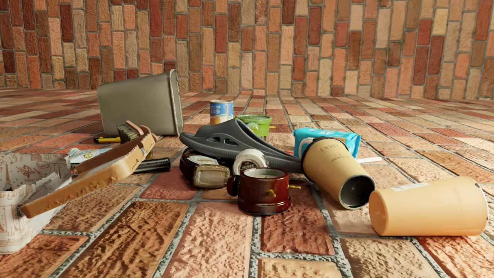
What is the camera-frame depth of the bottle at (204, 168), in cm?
69.7
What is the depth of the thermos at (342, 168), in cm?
59.6
